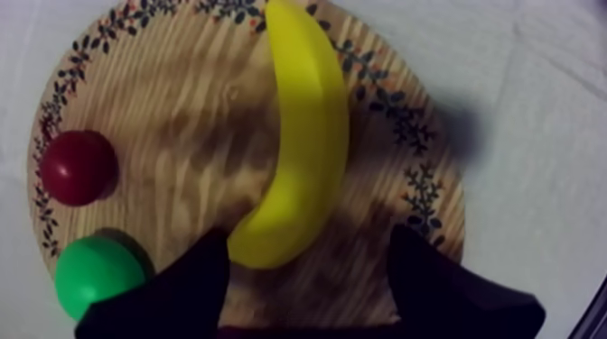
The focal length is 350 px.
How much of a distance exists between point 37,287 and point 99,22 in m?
0.26

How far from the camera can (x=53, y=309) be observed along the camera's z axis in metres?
0.26

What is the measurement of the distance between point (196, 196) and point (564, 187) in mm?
250

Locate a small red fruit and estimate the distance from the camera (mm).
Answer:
(76, 166), 185 mm

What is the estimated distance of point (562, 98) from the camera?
0.18m

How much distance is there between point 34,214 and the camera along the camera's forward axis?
0.767 feet

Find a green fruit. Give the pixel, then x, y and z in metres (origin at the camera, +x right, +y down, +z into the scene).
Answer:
[95, 275], at (-0.129, 0.064, 0.181)

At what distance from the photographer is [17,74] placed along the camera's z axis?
22.8 cm

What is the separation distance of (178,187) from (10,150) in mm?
191

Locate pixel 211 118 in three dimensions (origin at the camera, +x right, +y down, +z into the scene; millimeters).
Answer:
(-58, -34, 215)

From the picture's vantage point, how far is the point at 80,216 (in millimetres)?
234

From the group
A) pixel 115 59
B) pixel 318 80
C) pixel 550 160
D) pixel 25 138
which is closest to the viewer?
pixel 318 80

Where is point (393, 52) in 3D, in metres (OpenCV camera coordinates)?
(0.052, -0.069, 0.190)

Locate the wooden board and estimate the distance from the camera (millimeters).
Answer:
(181, 100), 215 millimeters

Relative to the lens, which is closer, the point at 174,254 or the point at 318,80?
the point at 318,80

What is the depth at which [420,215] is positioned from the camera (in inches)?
8.00

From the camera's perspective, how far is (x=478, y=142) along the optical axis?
193 millimetres

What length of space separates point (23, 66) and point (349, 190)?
11.71 inches

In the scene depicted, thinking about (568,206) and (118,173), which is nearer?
(568,206)

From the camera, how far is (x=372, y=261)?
214 mm

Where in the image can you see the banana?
(303, 135)
